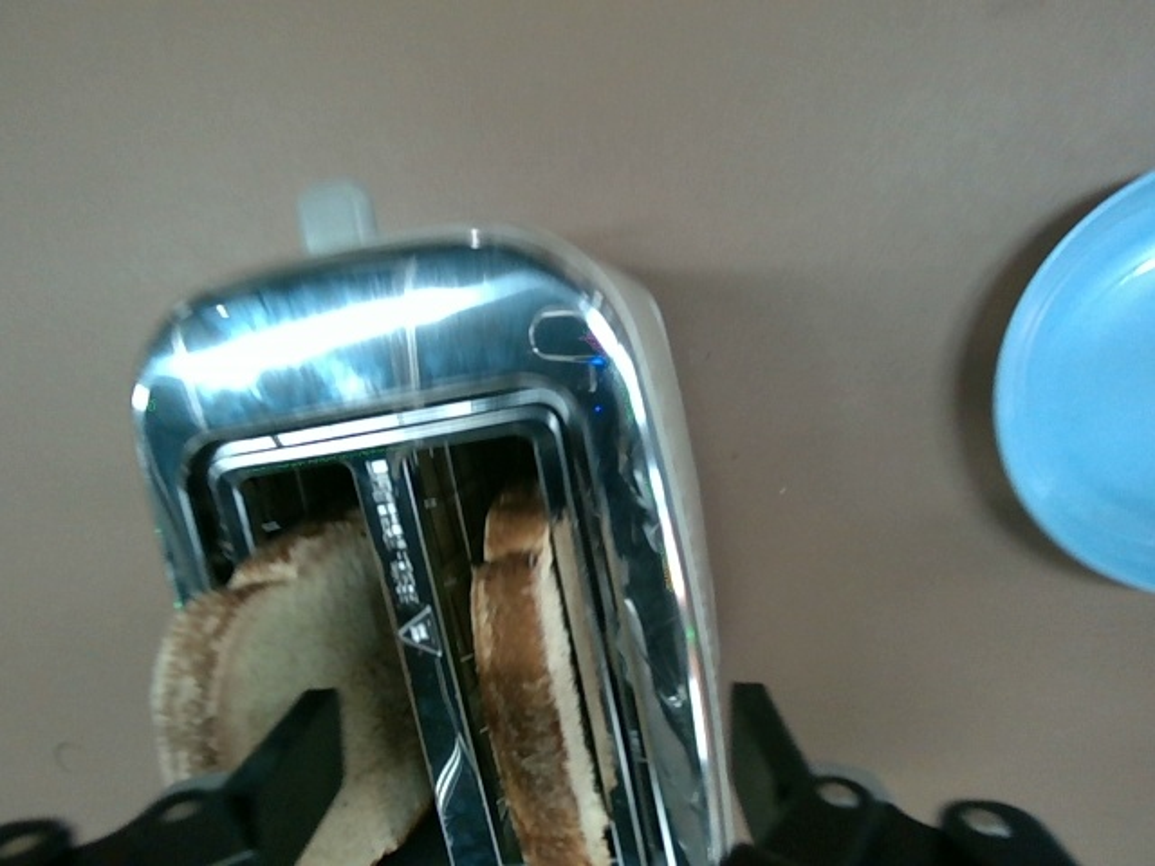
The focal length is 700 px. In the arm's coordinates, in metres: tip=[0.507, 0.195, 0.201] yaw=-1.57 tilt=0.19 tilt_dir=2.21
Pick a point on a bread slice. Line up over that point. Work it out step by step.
Bread slice: at (531, 704)
Spot straight below the gripper: (539, 704)
Gap right in the picture ~ -0.001 m
Gap up in the picture ~ 0.001 m
Picture right, in the arm's axes = (cos(yaw), sin(yaw)) = (cos(-1.57), sin(-1.57)) = (0.001, -1.000)
Picture up, in the arm's axes = (-sin(yaw), cos(yaw)) = (1.000, 0.001)
Move = gap right * picture right + gap up * picture up = -0.001 * (0.001, -1.000) + 0.001 * (1.000, 0.001) = (0.001, 0.001) m
Target = tip + move = (0.507, 0.195) + (0.001, 0.001) = (0.508, 0.196) m
Length of the move = sqrt(0.001**2 + 0.001**2) = 0.001 m
Lined up to begin with (within 0.02 m)? 0.001 < 0.02, so yes
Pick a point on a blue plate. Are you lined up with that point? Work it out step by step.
Blue plate: at (1076, 359)
Spot straight below the gripper: (539, 704)
Gap right in the picture ~ 0.208 m
Gap up in the picture ~ 0.062 m
Picture right, in the arm's axes = (cos(yaw), sin(yaw)) = (cos(-1.57), sin(-1.57)) = (0.001, -1.000)
Picture up, in the arm's axes = (-sin(yaw), cos(yaw)) = (1.000, 0.001)
Move = gap right * picture right + gap up * picture up = 0.208 * (0.001, -1.000) + 0.062 * (1.000, 0.001) = (0.062, -0.208) m
Target = tip + move = (0.507, 0.195) + (0.062, -0.208) = (0.569, -0.013) m
Length of the move = sqrt(0.062**2 + (-0.208)**2) = 0.217 m
Lined up (within 0.02 m)? 0.217 >= 0.02, so no
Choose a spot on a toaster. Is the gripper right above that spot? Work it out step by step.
Toaster: at (379, 383)
Spot straight below the gripper: (539, 704)
Gap right in the picture ~ -0.046 m
Gap up in the picture ~ 0.073 m
Picture right, in the arm's axes = (cos(yaw), sin(yaw)) = (cos(-1.57), sin(-1.57)) = (0.001, -1.000)
Picture up, in the arm's axes = (-sin(yaw), cos(yaw)) = (1.000, 0.001)
Move = gap right * picture right + gap up * picture up = -0.046 * (0.001, -1.000) + 0.073 * (1.000, 0.001) = (0.073, 0.046) m
Target = tip + move = (0.507, 0.195) + (0.073, 0.046) = (0.580, 0.241) m
Length of the move = sqrt(0.073**2 + 0.046**2) = 0.086 m
Lined up (within 0.02 m)? 0.086 >= 0.02, so no
